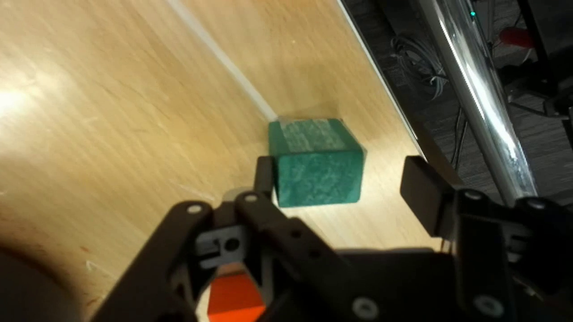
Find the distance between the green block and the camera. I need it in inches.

About 5.8 in.

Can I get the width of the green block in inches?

About 1.6 in.

